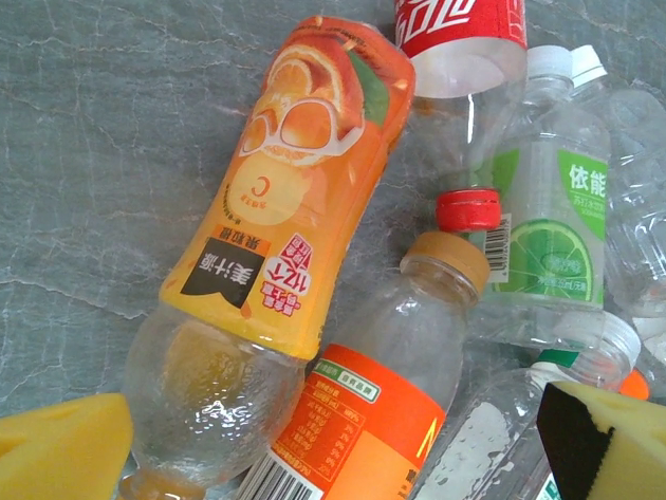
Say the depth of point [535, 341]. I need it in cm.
19 centimeters.

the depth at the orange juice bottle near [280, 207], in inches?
5 inches.

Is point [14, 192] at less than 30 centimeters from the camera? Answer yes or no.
Yes.

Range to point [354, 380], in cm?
16 centimeters.

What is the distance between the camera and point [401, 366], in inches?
6 inches.

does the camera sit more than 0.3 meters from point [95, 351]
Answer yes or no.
No.

